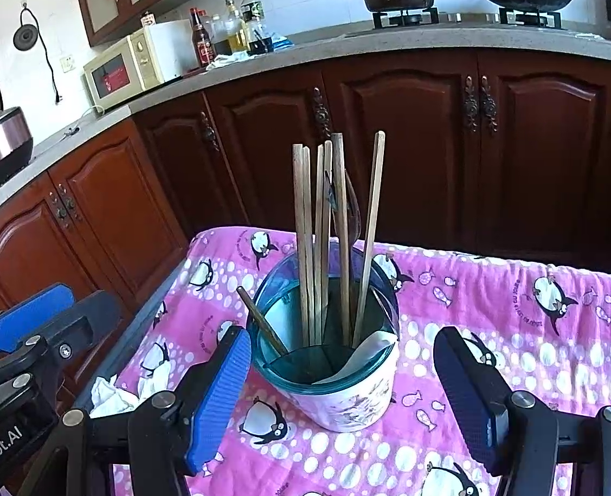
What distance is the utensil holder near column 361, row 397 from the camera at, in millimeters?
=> Roughly 226 mm from the viewpoint.
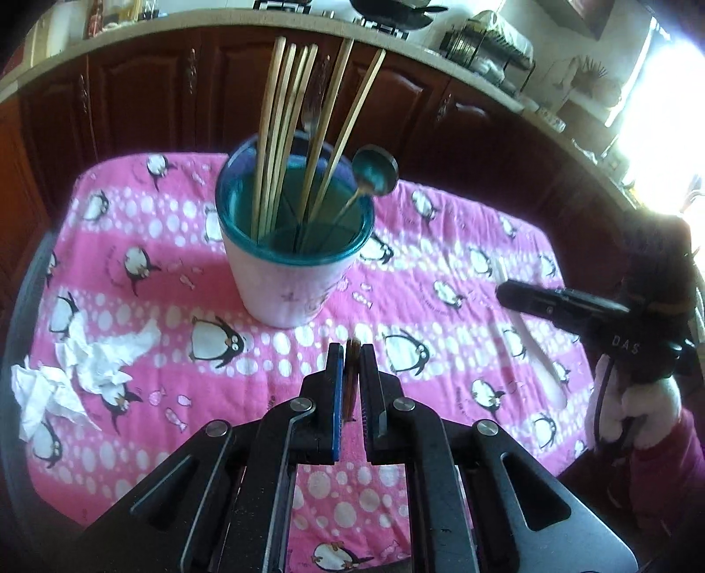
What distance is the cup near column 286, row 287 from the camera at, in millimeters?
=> Roughly 183 mm from the viewpoint.
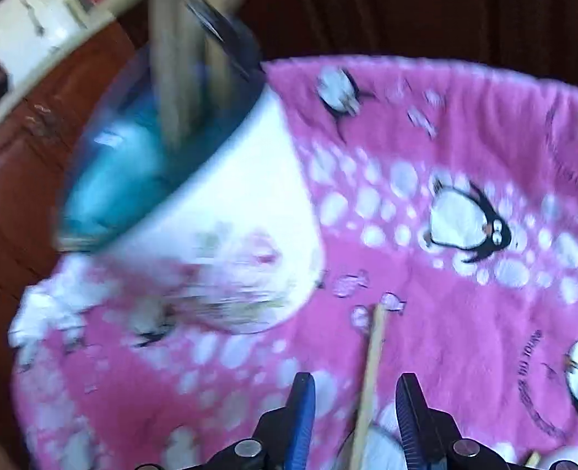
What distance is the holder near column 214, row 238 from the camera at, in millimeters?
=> Roughly 124 mm from the viewpoint.
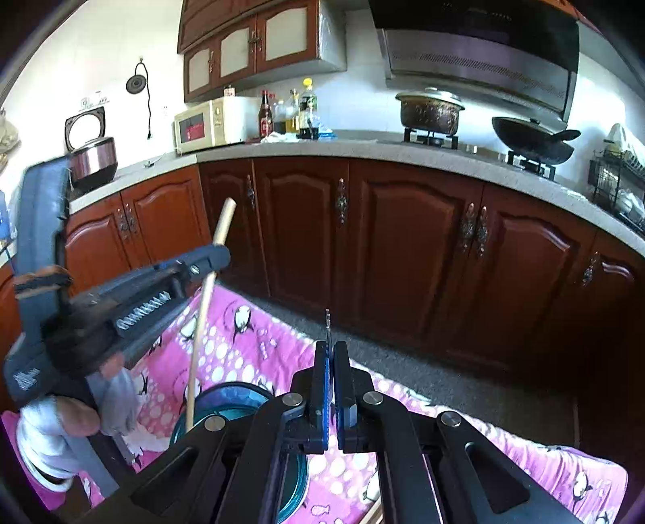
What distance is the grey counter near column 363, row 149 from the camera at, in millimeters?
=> Roughly 621 mm from the viewpoint.
